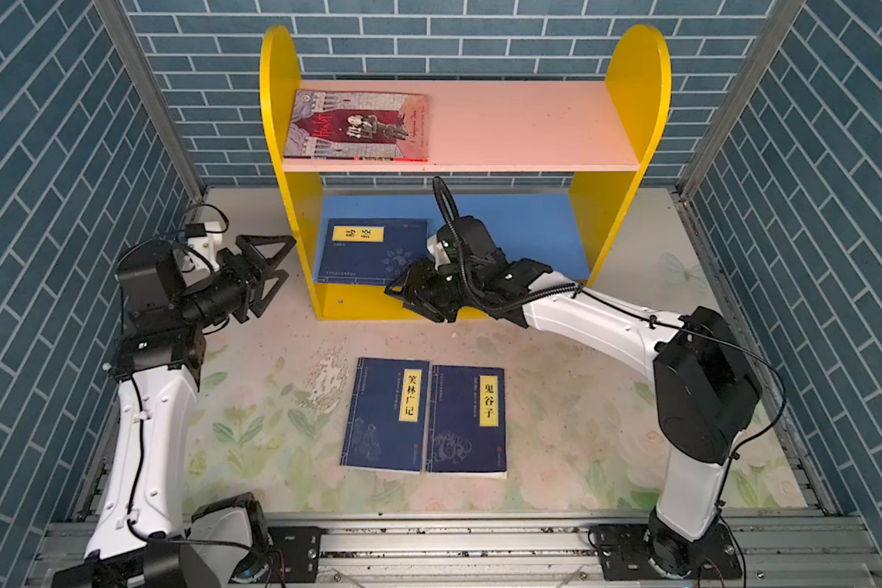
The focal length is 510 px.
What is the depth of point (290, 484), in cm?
82.1
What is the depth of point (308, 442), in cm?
86.5
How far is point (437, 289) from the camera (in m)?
0.771
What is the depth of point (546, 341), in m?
0.985
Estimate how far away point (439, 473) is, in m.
0.821
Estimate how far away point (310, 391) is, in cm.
92.0
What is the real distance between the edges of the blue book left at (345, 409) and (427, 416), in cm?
14.3
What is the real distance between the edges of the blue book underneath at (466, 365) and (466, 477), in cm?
18.9
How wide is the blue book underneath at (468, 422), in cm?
13.4
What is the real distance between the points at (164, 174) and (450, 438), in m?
0.849
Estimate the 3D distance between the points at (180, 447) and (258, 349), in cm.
48.6
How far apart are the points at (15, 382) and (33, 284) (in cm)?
13.8
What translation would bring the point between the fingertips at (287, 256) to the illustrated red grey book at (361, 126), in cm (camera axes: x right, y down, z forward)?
11.1, -18.7, -1.6
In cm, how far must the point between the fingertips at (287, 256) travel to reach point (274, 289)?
5.4
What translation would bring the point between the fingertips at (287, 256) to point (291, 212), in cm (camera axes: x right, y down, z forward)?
0.2, -6.5, 1.2
